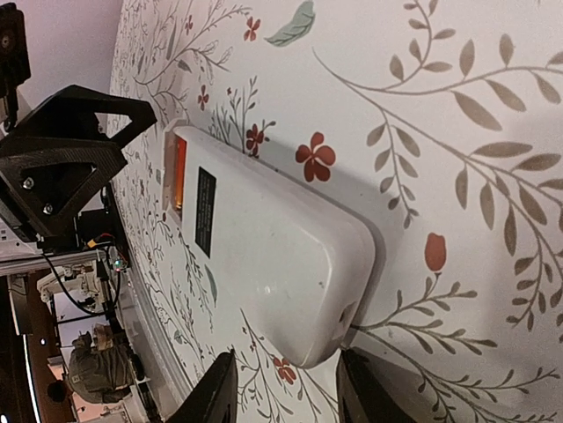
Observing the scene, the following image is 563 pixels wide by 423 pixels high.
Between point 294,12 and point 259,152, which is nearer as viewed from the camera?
point 294,12

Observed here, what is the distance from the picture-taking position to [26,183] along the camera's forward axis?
0.13 metres

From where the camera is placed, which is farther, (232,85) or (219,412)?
(232,85)

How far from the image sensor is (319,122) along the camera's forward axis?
0.303ft

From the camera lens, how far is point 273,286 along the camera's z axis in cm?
9.0

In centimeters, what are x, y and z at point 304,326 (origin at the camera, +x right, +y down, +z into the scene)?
(0.6, 3.3, 8.1)

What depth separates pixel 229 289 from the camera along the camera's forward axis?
0.380 ft

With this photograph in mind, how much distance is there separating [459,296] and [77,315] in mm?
4553

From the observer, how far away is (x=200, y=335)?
0.692ft

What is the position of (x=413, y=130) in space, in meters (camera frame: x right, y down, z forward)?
(0.032, -0.020, 0.068)

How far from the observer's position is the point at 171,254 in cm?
23.7

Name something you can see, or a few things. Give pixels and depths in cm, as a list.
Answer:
- orange-red battery [179, 172]: 15.2 cm

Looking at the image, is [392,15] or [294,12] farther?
[294,12]

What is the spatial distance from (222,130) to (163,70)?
0.397 ft

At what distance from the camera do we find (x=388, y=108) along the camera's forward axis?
0.07 meters

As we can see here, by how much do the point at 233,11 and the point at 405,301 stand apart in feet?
0.47

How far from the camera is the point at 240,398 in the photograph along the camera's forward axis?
0.568 feet

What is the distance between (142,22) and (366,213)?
33.8cm
